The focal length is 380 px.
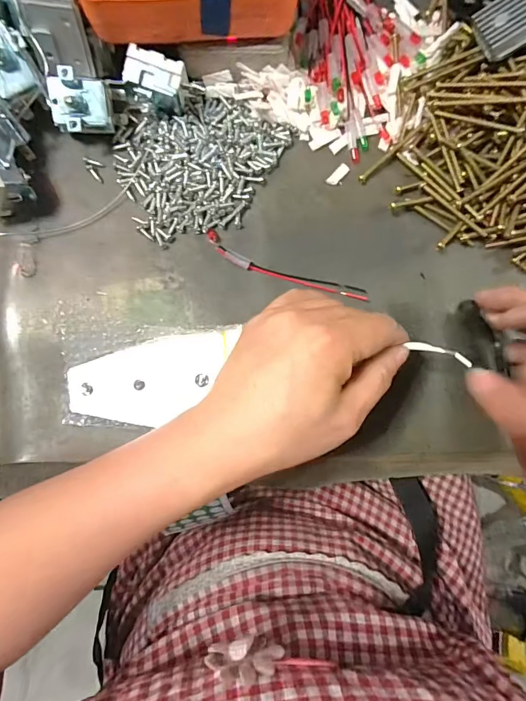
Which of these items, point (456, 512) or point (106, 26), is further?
point (456, 512)

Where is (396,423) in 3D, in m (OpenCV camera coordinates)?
(0.093, 0.051, 0.262)

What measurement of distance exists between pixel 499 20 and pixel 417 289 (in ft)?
0.561

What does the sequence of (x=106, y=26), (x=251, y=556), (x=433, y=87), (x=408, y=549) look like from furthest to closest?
(x=408, y=549)
(x=251, y=556)
(x=433, y=87)
(x=106, y=26)

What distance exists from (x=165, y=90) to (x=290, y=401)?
0.221m

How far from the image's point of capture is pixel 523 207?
264 mm

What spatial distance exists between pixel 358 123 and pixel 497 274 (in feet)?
0.479

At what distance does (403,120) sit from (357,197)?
0.207 feet

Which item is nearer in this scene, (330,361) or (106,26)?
(330,361)

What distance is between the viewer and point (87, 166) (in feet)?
0.870

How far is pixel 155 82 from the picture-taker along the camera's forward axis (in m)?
0.243

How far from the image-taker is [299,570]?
28.1cm

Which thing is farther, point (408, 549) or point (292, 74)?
point (408, 549)

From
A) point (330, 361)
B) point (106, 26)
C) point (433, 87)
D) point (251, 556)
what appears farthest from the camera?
point (251, 556)

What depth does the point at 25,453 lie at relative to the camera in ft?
0.808

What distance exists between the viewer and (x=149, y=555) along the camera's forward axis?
0.359 m

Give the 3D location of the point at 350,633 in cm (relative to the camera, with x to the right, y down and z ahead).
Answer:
(5.5, 17.6, 23.6)

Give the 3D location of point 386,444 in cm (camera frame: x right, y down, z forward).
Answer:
(8.6, 6.5, 26.1)

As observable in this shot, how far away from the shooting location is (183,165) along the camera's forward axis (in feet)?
0.860

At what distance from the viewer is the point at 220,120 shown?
26.7cm

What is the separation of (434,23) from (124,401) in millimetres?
352

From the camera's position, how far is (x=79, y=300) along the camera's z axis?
10.09 inches

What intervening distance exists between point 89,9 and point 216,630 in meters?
0.385
